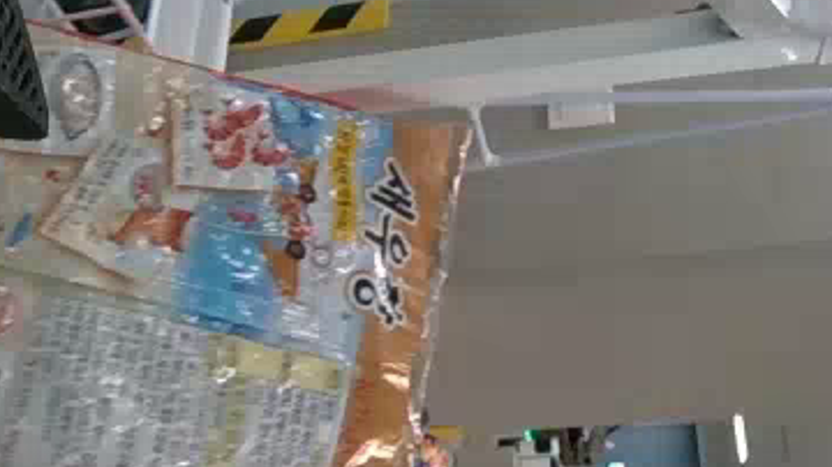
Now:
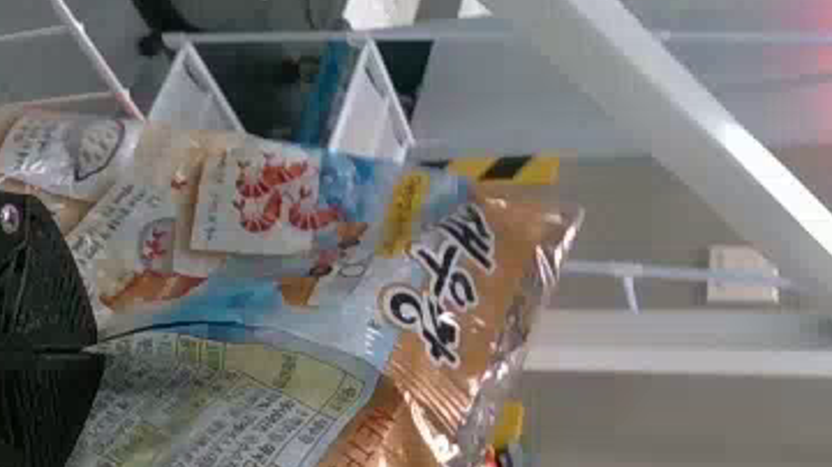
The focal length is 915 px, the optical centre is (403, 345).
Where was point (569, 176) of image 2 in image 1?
[403, 19]
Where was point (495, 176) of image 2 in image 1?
[328, 27]
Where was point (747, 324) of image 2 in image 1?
[634, 29]
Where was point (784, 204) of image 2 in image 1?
out of view
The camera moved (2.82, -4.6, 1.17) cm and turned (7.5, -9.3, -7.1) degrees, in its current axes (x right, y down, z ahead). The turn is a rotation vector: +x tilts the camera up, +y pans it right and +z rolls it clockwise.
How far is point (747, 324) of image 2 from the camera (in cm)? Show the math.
Same point in image 1: (634, 29)
Lens distortion: small
With the camera's turn undone = (634, 29) rotated by (-7.5, 9.3, 7.1) degrees = (821, 184)
Parallax in y = 184 − 324 = -140 px
Pixels from centre = 184 − 345 = -161 px
Depth = (focal length × move down − pixels from centre × move ahead) / parallax = (915 × (-4.6) − (-161) × 1.17) / (-140) = (-4209 − (-188.37)) / (-140) = -4020.63 / (-140) = 28.7 cm
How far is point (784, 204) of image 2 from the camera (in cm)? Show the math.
Same point in image 1: out of view, so can't triangulate
Estimated depth ≈ 22.6 cm
